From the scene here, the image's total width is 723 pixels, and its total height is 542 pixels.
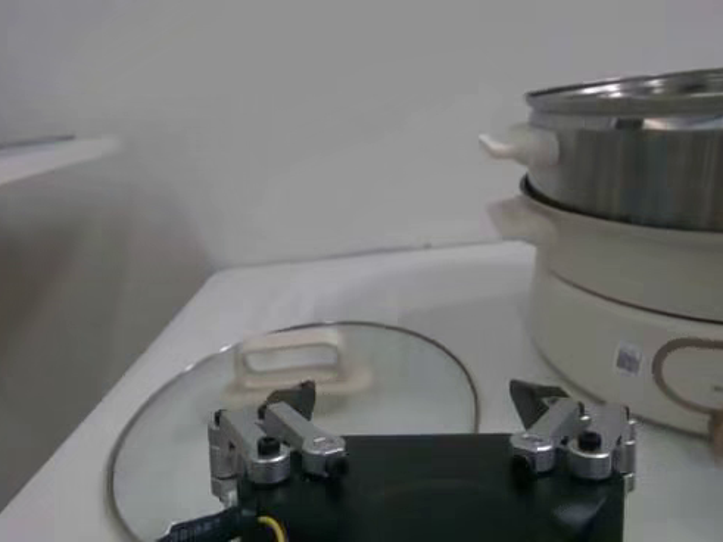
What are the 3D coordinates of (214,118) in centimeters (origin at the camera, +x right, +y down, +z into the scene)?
(-20.0, -20.8, 67.5)

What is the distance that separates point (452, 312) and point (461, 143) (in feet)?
0.867

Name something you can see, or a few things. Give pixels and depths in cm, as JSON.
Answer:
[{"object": "small knob", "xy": [720, 432], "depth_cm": 27.4}]

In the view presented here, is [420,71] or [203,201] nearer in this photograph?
[420,71]

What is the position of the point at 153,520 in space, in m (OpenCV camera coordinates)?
(-0.130, 0.157, 0.309)

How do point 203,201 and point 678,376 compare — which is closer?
point 678,376

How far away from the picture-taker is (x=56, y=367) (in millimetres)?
835

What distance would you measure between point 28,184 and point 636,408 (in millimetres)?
813

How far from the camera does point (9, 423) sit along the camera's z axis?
88.4 cm

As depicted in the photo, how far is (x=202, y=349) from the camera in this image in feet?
1.693

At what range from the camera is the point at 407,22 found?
61.2cm

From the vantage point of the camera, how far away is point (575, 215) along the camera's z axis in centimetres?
31.2

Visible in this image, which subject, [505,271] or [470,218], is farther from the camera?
[470,218]

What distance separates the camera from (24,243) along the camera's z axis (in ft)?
2.485

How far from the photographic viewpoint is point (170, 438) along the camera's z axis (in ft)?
1.256

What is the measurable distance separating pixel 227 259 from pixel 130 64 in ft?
0.956

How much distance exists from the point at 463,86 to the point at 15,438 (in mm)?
967

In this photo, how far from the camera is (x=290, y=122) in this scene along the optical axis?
2.194 feet
